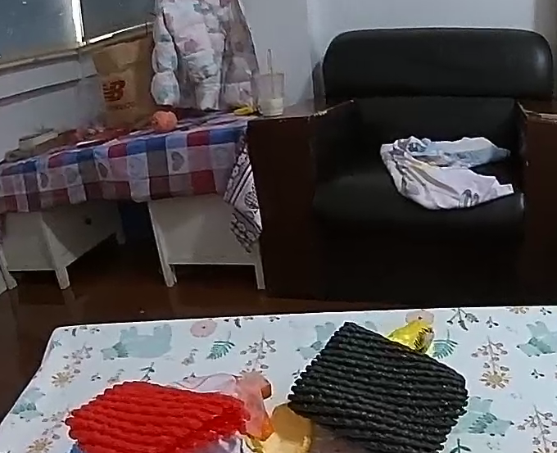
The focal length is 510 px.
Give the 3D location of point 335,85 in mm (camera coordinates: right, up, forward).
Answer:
(190, 517, 1785)

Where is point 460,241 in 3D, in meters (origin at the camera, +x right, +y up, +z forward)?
(0.451, -0.027, 1.207)

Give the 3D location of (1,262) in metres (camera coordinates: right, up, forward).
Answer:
(-1.238, -0.090, 2.009)

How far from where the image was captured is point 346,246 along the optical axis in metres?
1.362

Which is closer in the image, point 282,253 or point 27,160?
point 282,253

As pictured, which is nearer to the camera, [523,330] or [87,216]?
[523,330]

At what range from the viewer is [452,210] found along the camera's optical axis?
118.6cm

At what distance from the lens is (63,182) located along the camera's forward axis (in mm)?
1697

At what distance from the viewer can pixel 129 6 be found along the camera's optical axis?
224.4 cm

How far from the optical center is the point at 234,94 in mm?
1917

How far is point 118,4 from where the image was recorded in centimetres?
226.6

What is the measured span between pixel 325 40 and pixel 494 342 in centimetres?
176.6

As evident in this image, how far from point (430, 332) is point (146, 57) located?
1.715m

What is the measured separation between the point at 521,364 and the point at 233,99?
1.736m

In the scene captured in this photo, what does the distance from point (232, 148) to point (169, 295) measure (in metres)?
0.568

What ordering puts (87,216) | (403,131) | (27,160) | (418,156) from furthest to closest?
(87,216)
(27,160)
(403,131)
(418,156)

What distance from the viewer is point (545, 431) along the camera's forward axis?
0.268m

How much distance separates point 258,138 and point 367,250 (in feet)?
1.390

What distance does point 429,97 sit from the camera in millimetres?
1646

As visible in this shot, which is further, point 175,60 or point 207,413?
point 175,60

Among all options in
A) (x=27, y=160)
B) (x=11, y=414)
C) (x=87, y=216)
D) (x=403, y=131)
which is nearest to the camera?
(x=11, y=414)

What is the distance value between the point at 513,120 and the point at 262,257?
91.3 cm

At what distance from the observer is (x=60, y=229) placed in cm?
191.0
